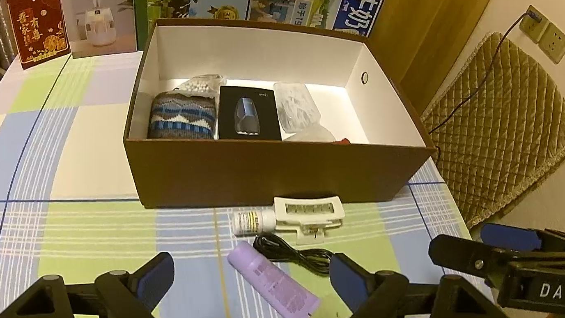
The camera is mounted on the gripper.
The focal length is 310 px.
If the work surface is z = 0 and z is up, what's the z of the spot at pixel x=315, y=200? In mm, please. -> 25 millimetres
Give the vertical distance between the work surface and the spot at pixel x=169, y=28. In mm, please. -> 99 millimetres
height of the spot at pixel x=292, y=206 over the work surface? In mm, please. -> 22 millimetres
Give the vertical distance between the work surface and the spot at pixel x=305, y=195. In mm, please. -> 23 millimetres
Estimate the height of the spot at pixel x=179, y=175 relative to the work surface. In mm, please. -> 67 millimetres
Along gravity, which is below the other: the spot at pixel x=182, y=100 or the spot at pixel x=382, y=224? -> the spot at pixel x=382, y=224
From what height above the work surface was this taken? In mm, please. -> 325 millimetres
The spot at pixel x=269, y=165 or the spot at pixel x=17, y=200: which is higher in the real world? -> the spot at pixel x=269, y=165
